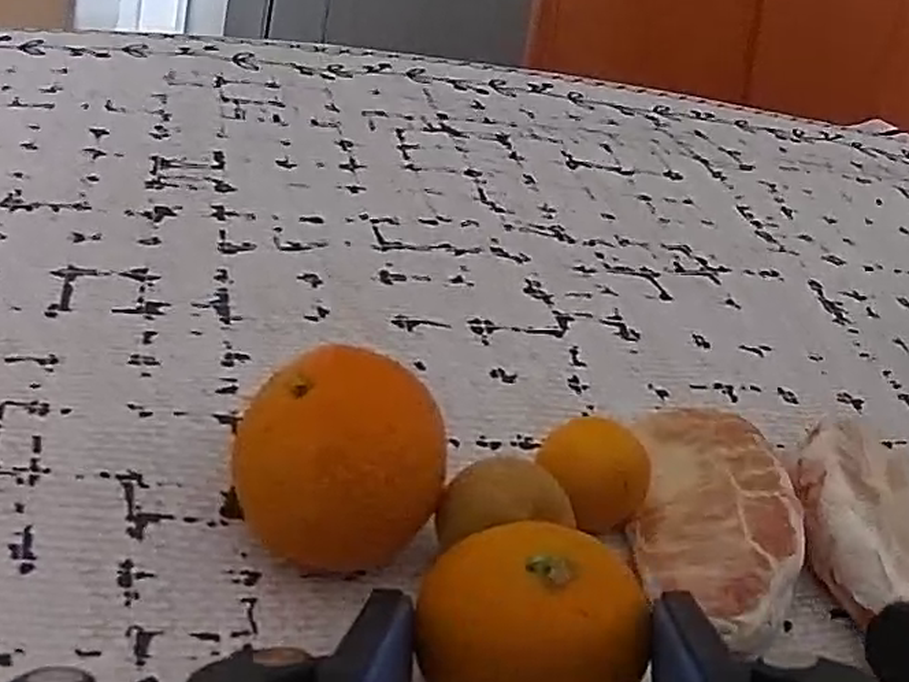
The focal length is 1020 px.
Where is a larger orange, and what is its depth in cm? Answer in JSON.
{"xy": [338, 463], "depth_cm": 17.5}
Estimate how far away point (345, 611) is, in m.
0.184
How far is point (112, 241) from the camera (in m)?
0.264
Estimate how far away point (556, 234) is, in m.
0.334
